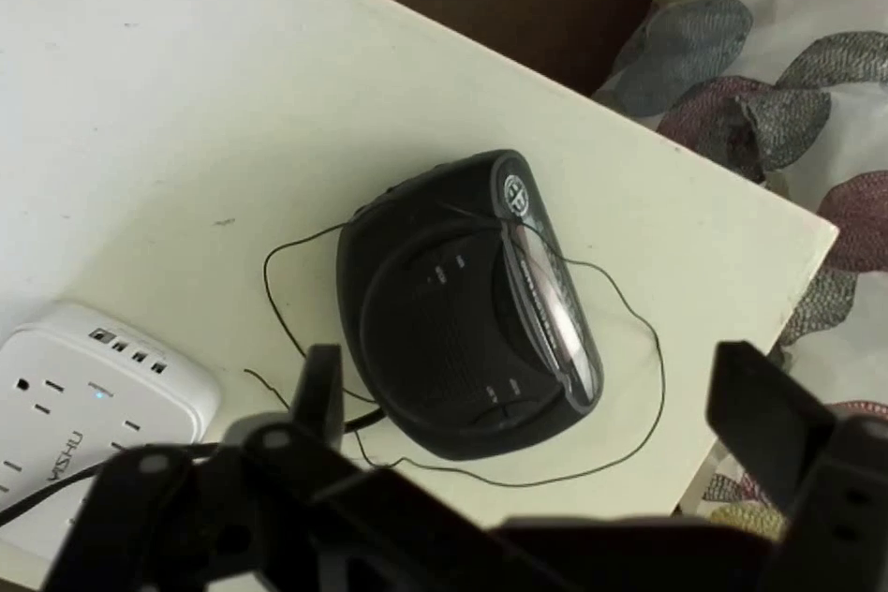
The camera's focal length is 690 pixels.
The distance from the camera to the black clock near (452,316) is 11.5 in.
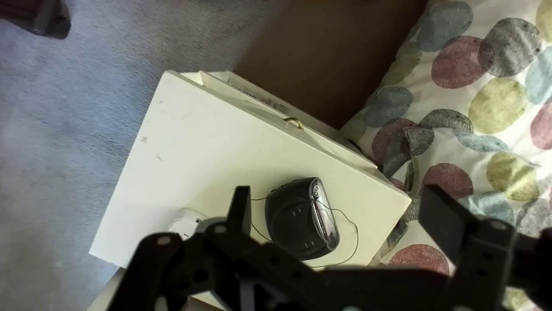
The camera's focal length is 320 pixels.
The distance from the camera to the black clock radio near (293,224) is 19.6 in.
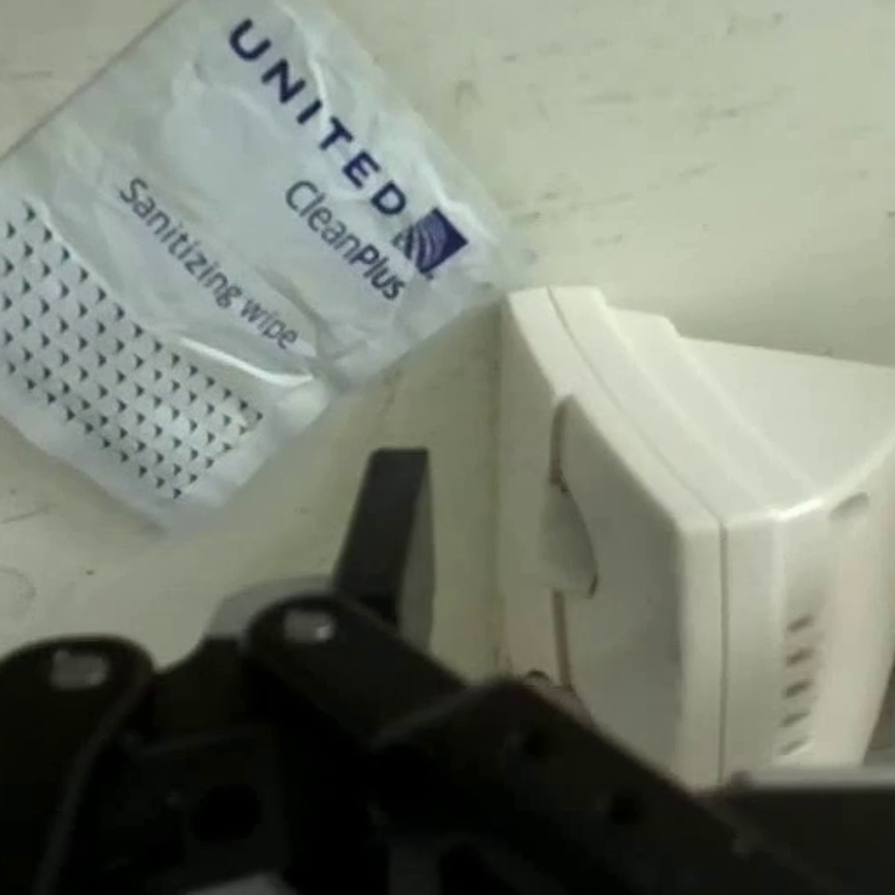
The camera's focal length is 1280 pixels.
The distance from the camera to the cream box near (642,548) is 7.2 in.
